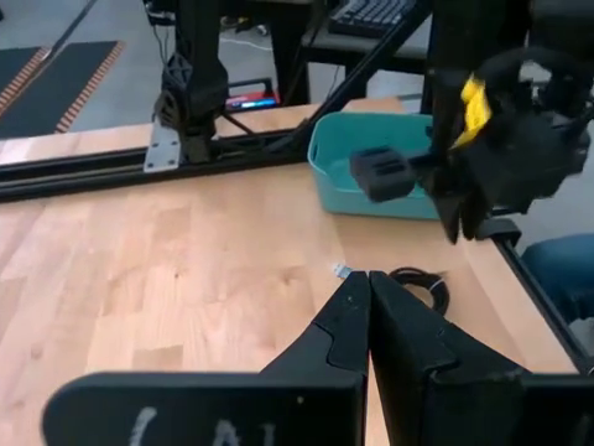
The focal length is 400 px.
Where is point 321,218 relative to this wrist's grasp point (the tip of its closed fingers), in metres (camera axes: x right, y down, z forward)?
(0.014, -0.026, 0.423)

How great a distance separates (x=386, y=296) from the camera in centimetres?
8.7

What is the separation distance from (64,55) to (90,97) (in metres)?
0.883

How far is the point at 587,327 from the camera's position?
1.162 metres

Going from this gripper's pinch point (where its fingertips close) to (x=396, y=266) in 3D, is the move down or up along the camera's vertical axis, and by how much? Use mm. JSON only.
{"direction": "down", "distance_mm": 31}

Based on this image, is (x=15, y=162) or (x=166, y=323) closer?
(x=166, y=323)

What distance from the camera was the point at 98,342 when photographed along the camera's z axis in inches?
16.71

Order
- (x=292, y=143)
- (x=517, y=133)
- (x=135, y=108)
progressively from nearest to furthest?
1. (x=517, y=133)
2. (x=292, y=143)
3. (x=135, y=108)

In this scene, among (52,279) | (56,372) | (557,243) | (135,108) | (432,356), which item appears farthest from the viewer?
(135,108)

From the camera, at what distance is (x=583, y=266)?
64.3 cm

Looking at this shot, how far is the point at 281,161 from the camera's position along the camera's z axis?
0.620 metres

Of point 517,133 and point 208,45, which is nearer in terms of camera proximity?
point 517,133

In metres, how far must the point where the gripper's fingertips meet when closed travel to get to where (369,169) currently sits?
0.198

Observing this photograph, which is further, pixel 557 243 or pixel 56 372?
pixel 557 243

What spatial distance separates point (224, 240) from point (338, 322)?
45.2cm

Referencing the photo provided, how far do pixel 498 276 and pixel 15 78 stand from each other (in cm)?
354.3

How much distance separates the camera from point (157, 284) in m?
0.474

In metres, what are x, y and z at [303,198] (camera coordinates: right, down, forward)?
(0.010, -0.033, 0.563)

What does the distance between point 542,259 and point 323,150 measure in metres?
0.442

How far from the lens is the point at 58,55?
3.261 metres

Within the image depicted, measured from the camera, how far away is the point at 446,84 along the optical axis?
263mm

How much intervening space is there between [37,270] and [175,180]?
0.210 meters

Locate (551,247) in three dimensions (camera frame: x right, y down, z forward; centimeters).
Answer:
(45.8, 4.4, 68.5)

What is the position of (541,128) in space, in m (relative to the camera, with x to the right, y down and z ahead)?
(0.153, -0.059, 0.239)

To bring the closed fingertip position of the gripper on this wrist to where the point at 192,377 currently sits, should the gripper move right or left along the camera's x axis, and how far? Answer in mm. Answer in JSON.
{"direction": "left", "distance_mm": 28}

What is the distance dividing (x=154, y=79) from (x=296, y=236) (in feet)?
8.848

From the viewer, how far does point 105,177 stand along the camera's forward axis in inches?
23.75
